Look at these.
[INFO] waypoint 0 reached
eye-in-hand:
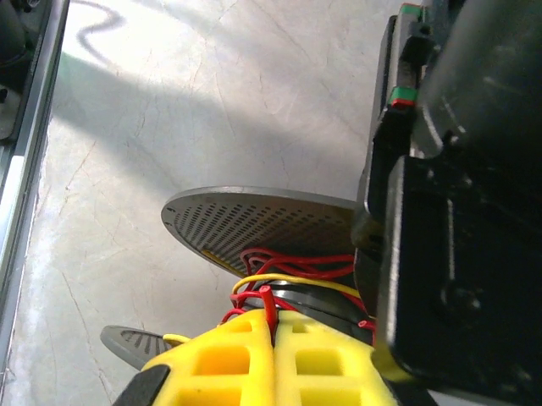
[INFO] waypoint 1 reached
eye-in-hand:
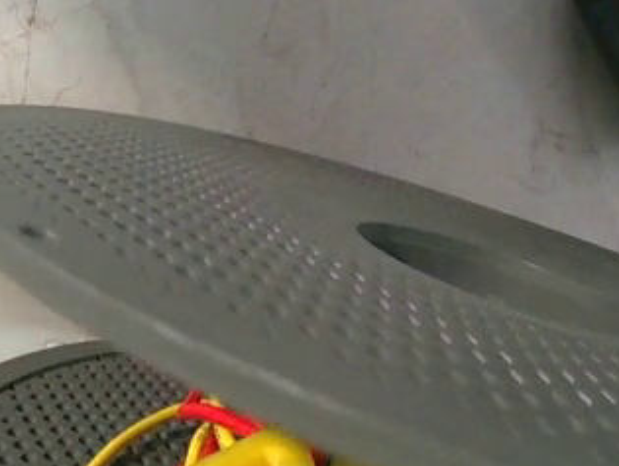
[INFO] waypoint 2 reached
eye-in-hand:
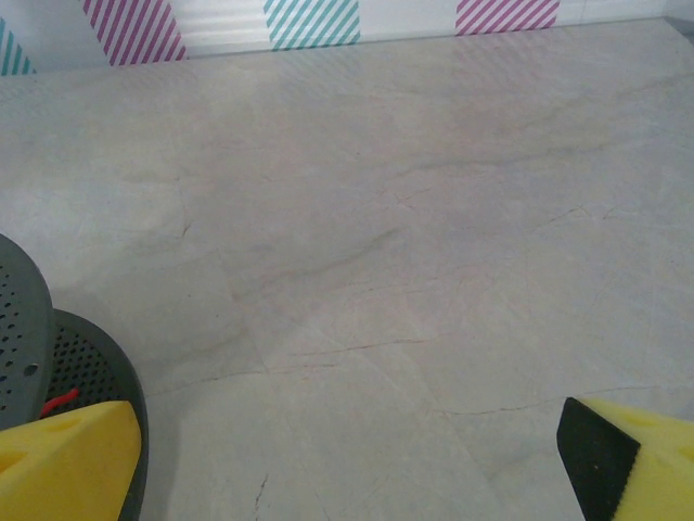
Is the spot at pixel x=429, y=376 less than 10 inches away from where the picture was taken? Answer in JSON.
{"answer": true}
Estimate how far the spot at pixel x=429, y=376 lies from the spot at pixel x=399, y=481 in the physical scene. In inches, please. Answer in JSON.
{"answer_in": 1.7}
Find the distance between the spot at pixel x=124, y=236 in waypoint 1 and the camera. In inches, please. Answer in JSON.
{"answer_in": 3.2}
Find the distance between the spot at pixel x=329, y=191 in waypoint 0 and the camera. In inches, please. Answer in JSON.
{"answer_in": 14.4}
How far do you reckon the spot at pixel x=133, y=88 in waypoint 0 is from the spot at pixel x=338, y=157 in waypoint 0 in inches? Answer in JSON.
{"answer_in": 9.3}
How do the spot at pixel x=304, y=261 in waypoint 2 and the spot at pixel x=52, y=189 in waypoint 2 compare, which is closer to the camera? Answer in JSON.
{"answer": "spot at pixel x=304, y=261 in waypoint 2"}
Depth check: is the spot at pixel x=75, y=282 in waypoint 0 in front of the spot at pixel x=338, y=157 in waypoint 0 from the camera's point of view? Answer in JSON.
{"answer": true}
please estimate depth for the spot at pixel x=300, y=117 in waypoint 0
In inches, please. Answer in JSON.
{"answer_in": 15.5}
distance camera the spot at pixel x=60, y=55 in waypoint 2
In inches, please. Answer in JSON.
{"answer_in": 17.3}
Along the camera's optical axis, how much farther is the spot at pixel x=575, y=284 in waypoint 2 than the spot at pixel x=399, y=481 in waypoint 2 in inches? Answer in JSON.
{"answer_in": 1.9}
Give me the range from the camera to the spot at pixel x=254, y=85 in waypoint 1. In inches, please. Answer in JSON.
{"answer_in": 9.0}
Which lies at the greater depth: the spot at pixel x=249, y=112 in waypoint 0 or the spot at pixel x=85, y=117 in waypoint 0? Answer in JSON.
{"answer": "spot at pixel x=249, y=112 in waypoint 0"}
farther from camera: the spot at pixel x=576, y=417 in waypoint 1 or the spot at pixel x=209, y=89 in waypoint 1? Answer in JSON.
{"answer": "spot at pixel x=209, y=89 in waypoint 1"}
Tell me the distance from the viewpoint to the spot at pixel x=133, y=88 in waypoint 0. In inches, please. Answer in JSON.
{"answer_in": 13.7}
